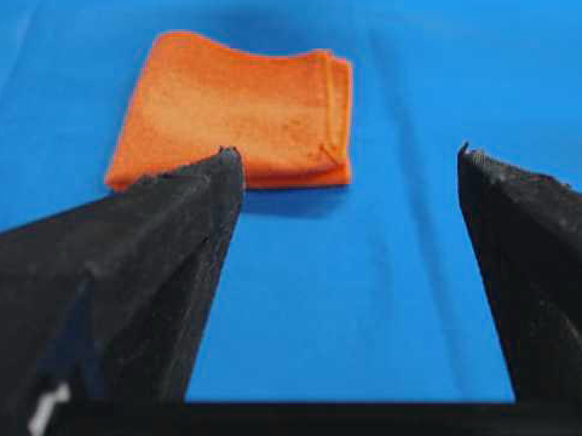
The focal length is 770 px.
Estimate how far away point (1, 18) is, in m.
0.63
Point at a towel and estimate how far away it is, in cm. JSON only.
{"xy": [207, 96], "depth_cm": 53.9}
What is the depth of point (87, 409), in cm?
8.5
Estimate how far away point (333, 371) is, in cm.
39.0
